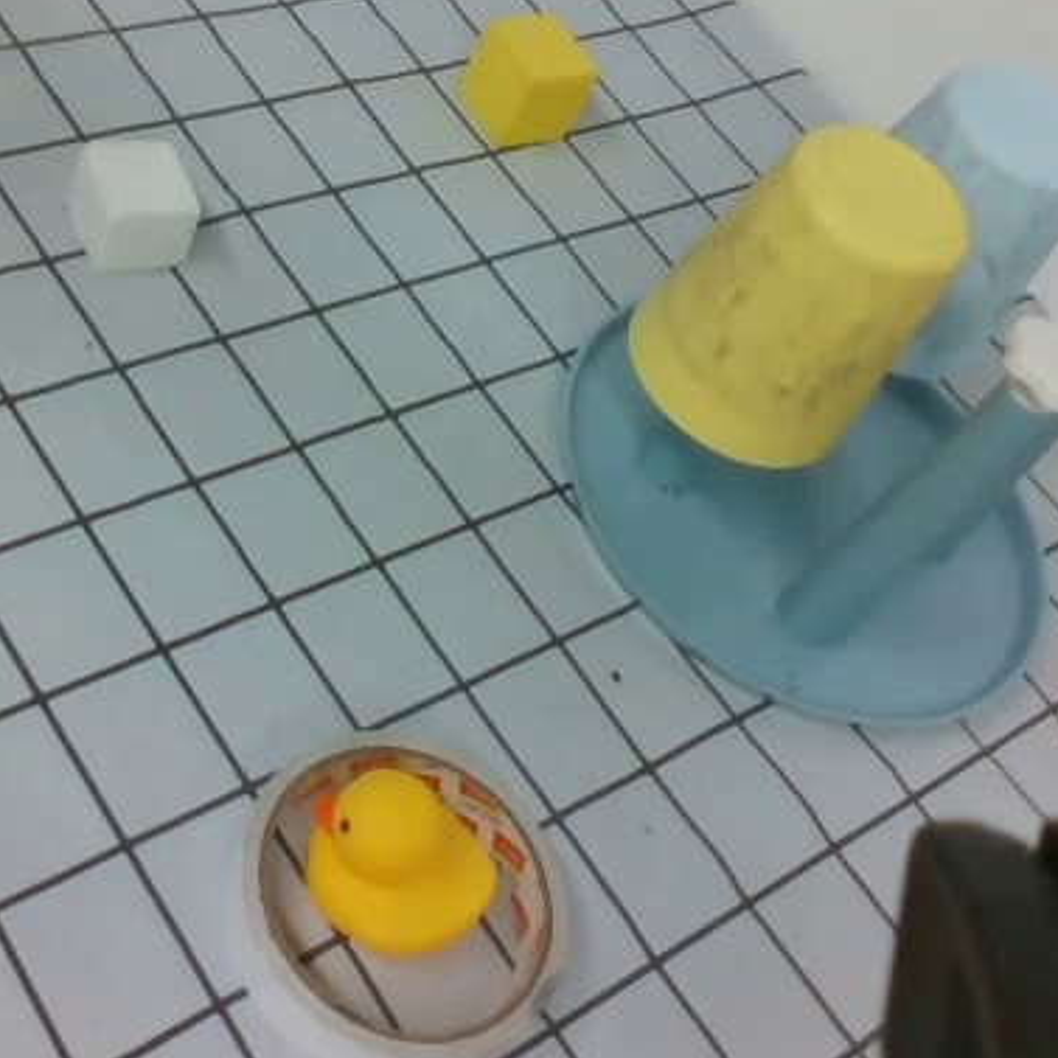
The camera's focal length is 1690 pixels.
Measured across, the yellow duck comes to 2.0 inches.
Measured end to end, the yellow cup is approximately 4.0 inches.
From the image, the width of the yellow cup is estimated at 2.5 inches.
